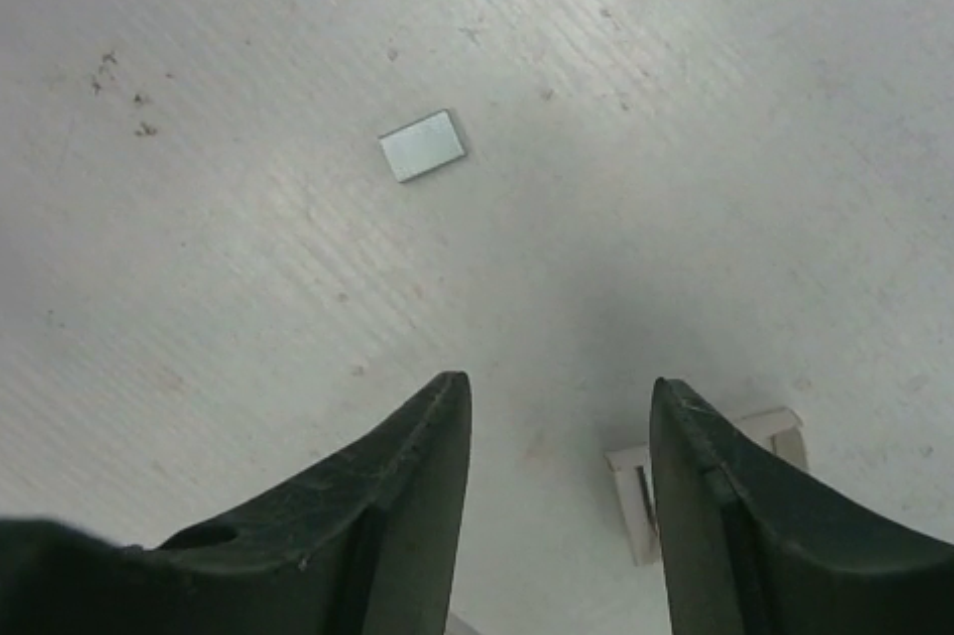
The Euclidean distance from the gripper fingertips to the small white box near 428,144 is 82mm.
